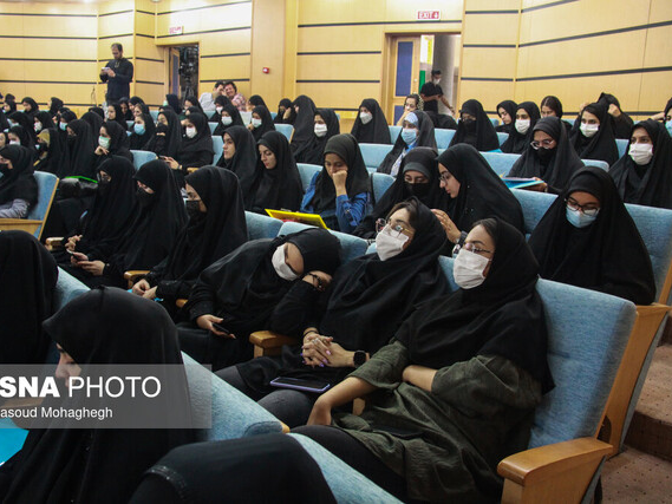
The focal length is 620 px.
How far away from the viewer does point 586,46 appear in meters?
6.68

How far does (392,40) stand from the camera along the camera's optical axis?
9195mm

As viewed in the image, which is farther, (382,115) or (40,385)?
(382,115)

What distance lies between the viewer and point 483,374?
5.46 ft

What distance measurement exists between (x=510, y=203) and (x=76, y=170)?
16.6ft

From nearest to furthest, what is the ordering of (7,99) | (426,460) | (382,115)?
1. (426,460)
2. (382,115)
3. (7,99)

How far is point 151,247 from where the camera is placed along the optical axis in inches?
142

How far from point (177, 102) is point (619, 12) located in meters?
6.66

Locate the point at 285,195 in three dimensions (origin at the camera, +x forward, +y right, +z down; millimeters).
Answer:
(4378, -360, -402)

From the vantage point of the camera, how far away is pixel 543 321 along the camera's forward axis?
5.75 feet

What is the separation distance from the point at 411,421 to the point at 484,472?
229 mm

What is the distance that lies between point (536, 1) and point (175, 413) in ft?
24.7

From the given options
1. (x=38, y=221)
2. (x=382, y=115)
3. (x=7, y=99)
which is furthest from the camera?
(x=7, y=99)

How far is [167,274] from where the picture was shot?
3265 mm

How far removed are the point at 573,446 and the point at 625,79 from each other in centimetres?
566

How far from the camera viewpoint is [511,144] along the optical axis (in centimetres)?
549

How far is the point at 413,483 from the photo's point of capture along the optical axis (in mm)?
1542

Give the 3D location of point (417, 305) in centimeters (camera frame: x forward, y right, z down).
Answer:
(208, 27, 18)

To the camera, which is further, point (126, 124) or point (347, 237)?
point (126, 124)

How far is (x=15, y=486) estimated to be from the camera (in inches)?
52.7

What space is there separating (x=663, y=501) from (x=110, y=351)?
6.16 ft

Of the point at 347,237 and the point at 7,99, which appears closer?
the point at 347,237

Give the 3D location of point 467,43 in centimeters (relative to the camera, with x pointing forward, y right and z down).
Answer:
(808, 171, -272)
